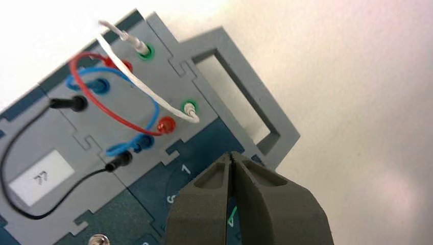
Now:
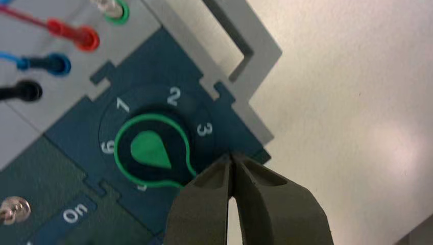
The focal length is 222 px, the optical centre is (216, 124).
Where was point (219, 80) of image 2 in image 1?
[255, 154]
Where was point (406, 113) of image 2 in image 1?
[398, 170]
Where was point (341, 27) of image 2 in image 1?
[341, 102]
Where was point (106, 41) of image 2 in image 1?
[180, 126]
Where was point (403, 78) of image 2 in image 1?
[393, 142]
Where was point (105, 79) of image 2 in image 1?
[176, 151]
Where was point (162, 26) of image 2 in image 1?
[218, 116]
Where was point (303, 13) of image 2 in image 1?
[311, 91]
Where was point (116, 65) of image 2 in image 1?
[184, 141]
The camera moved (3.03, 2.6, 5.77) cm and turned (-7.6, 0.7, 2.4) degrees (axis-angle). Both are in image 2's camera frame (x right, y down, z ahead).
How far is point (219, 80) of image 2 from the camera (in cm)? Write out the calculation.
Same point in image 1: (255, 154)
Lens distortion: small
Corrected for the turn = (255, 154) rotated by (7.6, -0.7, -2.4) degrees = (252, 123)
Disparity in y = 123 - 80 = 43 px
Pixels from centre = 123 - 124 = -1 px
Depth = (focal length * move down - pixels from centre * move ahead) / disparity = (222 * 2.6 - (-1) * 5.77) / 43 = (577.2 - (-5.77)) / 43 = 582.97 / 43 = 13.6 cm
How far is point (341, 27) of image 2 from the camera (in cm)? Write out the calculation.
Same point in image 1: (341, 102)
Lens distortion: small
Corrected for the turn = (341, 102) rotated by (7.6, -0.7, -2.4) degrees = (339, 67)
Disparity in y = 67 - 27 = 40 px
Pixels from centre = 67 - 124 = -57 px
Depth = (focal length * move down - pixels from centre * move ahead) / disparity = (222 * 2.6 - (-57) * 5.77) / 40 = (577.2 - (-328.89)) / 40 = 906.09 / 40 = 22.7 cm
